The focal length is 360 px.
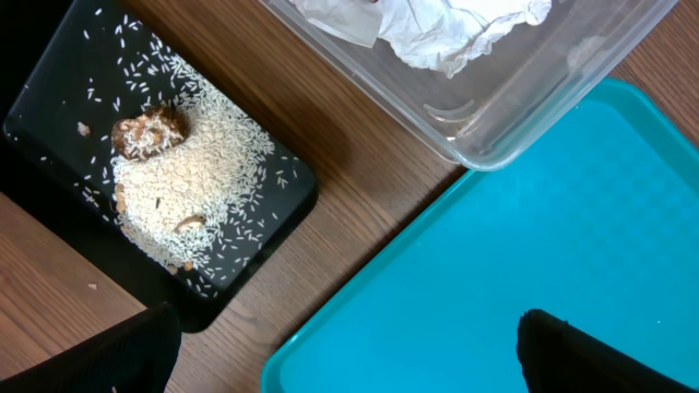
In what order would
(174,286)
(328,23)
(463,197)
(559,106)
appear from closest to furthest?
(559,106), (328,23), (463,197), (174,286)

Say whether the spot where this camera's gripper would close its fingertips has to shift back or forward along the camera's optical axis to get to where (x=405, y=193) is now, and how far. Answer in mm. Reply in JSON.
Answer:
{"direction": "forward", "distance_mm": 211}

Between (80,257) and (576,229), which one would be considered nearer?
(576,229)

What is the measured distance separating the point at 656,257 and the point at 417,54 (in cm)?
26.5

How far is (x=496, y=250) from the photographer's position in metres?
0.308

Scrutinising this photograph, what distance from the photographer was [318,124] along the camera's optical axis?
0.301 metres

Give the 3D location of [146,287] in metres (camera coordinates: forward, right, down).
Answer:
(0.311, -0.179, 0.079)

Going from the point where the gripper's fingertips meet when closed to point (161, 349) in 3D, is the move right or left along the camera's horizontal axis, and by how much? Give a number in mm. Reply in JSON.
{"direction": "left", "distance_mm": 46}

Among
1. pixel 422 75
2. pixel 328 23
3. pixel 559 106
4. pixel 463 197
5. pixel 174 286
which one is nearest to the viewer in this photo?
pixel 559 106

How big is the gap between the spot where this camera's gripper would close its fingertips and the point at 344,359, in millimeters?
274

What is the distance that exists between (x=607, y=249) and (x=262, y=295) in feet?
1.013

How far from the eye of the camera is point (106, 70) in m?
0.301

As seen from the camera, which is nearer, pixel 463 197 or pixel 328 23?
pixel 328 23

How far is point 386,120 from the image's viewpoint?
0.296 m

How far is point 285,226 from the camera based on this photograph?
316 mm

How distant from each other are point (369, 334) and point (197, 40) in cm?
30.1

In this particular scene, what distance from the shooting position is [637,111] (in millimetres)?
270

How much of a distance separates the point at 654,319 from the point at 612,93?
203 millimetres

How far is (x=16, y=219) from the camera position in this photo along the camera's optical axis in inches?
13.27

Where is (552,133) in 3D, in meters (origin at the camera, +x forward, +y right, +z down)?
(0.285, 0.163, -0.052)

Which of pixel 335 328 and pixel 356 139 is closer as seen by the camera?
pixel 356 139

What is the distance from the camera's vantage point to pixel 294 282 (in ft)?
1.083

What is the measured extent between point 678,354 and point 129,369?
42.8 cm

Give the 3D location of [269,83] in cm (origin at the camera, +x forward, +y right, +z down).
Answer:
(29.7, -6.8, -9.6)

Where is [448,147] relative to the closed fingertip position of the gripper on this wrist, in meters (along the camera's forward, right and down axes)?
(0.098, 0.054, -0.061)

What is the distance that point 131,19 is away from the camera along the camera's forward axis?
0.292 meters

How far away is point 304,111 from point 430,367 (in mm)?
263
